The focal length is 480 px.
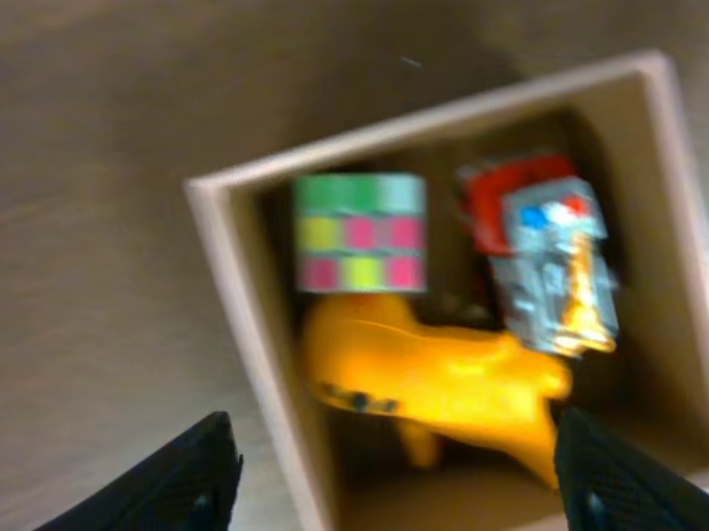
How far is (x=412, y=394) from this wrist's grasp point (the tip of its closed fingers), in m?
0.140

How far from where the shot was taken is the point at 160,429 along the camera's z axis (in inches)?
12.19

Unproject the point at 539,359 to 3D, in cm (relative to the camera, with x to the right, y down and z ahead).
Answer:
(9.3, 4.7, 23.3)

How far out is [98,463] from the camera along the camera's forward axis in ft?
1.032

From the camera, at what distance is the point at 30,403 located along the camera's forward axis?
1.023ft

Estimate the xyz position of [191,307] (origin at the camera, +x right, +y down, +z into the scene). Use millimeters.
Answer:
(-97, 25, 299)

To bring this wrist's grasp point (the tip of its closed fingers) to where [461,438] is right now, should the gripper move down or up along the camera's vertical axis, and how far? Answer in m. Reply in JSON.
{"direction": "down", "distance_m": 0.056}

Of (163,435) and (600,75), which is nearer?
(600,75)

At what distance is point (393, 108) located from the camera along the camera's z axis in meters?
0.278

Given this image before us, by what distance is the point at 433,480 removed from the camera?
0.267m

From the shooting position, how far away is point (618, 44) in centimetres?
26.6

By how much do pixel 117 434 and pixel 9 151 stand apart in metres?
0.179

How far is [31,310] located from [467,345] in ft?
0.845

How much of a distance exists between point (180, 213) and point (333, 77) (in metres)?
0.119

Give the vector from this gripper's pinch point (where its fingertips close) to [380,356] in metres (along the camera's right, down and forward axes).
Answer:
(0.004, 0.009, 0.135)

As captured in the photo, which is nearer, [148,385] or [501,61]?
[501,61]

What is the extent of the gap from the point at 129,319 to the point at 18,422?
0.316ft

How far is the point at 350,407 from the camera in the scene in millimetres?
233

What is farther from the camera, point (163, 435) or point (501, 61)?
point (163, 435)

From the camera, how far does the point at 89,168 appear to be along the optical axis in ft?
0.959

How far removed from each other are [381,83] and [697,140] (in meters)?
0.195

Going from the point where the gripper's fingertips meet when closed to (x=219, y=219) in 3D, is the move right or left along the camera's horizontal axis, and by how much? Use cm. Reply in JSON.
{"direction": "left", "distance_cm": 6.1}

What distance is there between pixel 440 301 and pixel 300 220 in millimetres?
107

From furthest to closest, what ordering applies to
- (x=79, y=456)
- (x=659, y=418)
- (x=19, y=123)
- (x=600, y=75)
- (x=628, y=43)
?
(x=79, y=456) > (x=19, y=123) > (x=628, y=43) > (x=659, y=418) > (x=600, y=75)

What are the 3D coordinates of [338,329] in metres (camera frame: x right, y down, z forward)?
(-0.007, 0.031, 0.235)

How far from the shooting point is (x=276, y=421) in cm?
20.1

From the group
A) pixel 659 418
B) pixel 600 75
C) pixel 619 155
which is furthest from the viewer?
pixel 659 418
